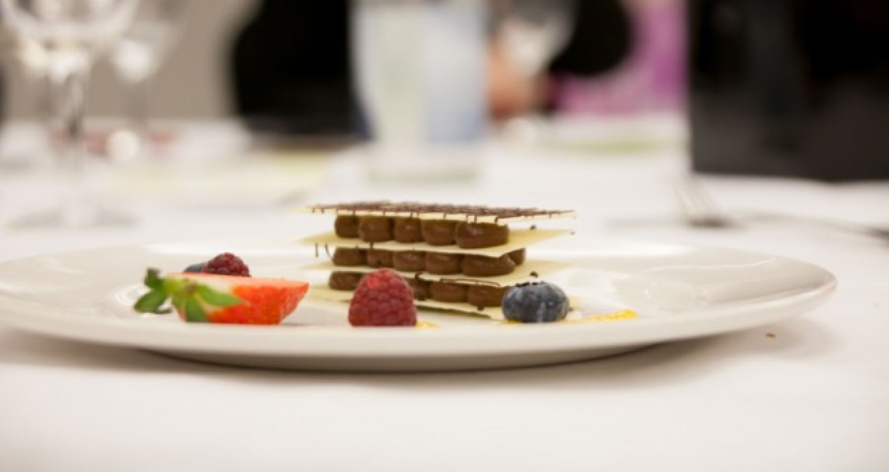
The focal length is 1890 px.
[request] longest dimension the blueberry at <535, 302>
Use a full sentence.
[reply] The real-world length of the blueberry at <535, 302> comes to approximately 20 mm.
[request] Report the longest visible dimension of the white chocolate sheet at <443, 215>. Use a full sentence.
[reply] The true length of the white chocolate sheet at <443, 215>, not its pixel size, is 93 mm.
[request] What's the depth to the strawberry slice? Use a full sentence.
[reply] In camera coordinates, the strawberry slice has a depth of 548 mm.
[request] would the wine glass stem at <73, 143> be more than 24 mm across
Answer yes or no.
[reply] no
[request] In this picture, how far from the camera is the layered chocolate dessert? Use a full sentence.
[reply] In this image, the depth of the layered chocolate dessert is roughly 643 mm.
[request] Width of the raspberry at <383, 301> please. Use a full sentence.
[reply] The estimated width of the raspberry at <383, 301> is 19 mm.
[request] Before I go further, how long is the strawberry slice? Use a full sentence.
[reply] The true length of the strawberry slice, not its pixel size, is 46 mm.
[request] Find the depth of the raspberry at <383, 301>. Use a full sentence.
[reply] The estimated depth of the raspberry at <383, 301> from the camera is 559 mm.
